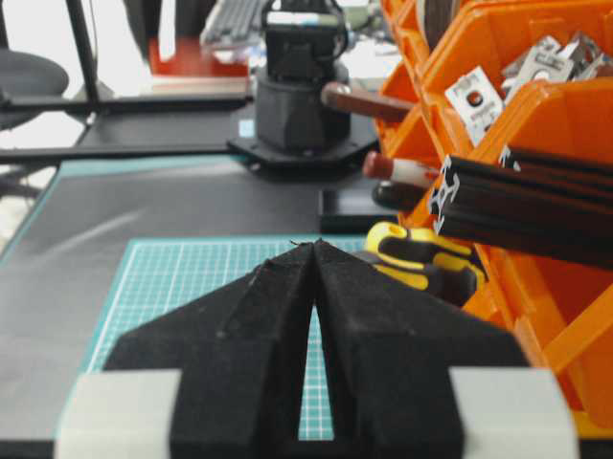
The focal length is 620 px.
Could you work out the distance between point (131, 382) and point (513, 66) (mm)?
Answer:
approx. 271 mm
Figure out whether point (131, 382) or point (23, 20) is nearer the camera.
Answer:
point (131, 382)
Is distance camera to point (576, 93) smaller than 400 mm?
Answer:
yes
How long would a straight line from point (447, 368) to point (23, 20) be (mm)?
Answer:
approx. 1653 mm
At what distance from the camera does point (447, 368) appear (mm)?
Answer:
approx. 70 mm
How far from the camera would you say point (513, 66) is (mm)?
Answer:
approx. 292 mm
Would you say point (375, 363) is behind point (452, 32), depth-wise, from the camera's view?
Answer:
no
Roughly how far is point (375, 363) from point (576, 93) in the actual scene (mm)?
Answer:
approx. 171 mm
